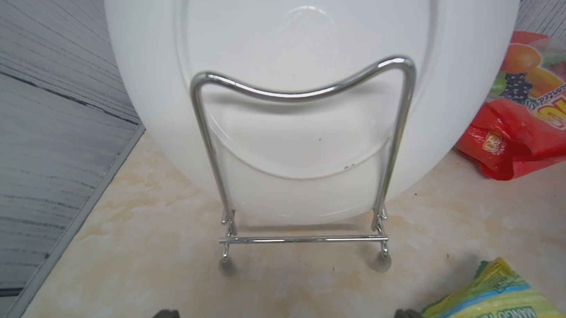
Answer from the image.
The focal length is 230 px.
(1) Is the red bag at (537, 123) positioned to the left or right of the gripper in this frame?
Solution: right
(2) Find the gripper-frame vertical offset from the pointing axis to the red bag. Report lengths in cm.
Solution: 5 cm up
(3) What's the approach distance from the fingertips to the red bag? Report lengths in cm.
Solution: 11 cm
